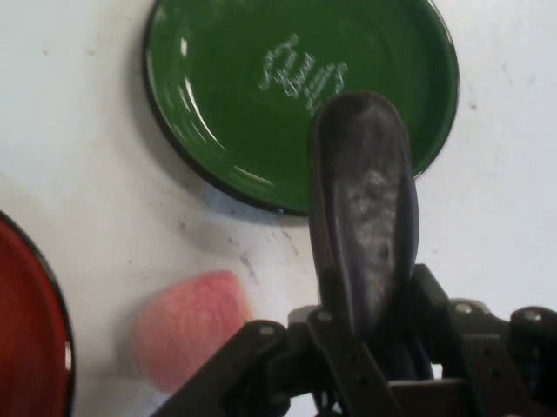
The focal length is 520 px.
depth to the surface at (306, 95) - 14.8 inches
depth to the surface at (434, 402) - 4.2 inches
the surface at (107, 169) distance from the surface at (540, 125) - 12.9 inches
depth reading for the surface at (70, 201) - 13.3 inches
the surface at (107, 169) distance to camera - 13.7 inches
